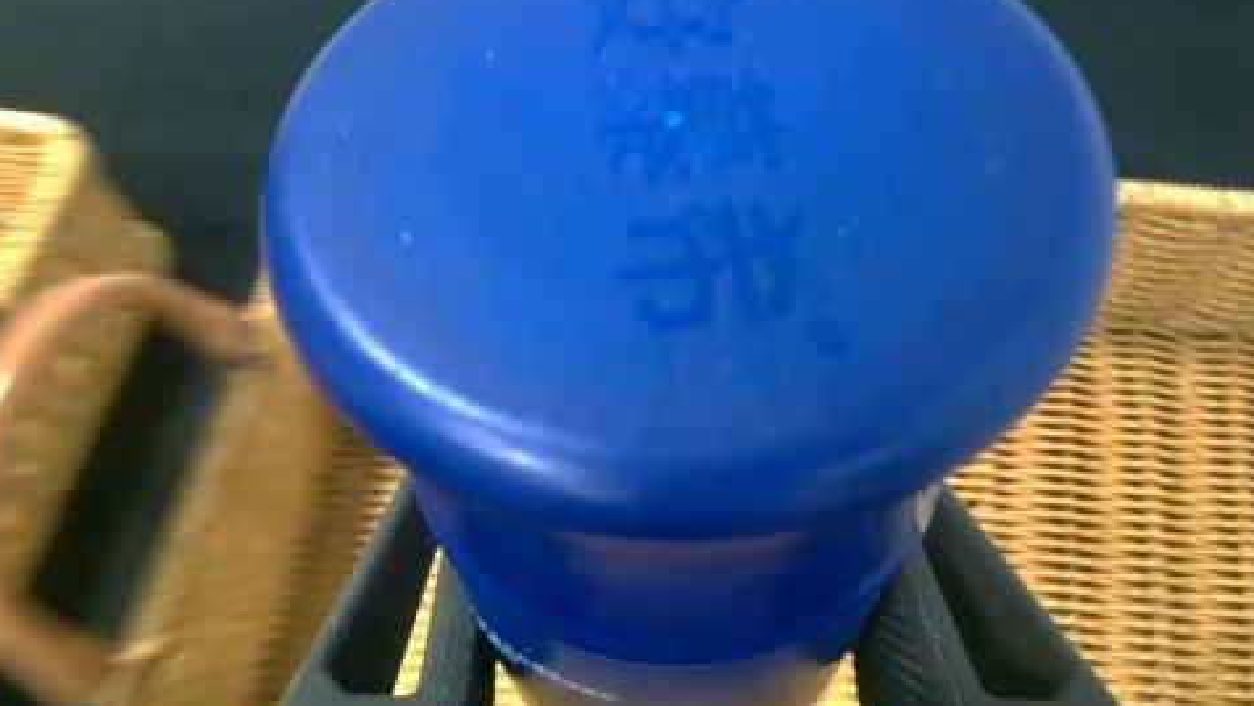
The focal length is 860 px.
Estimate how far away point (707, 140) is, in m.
0.054
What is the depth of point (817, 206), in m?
0.052
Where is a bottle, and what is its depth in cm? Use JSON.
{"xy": [691, 222], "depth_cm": 5.2}
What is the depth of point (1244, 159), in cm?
33.5
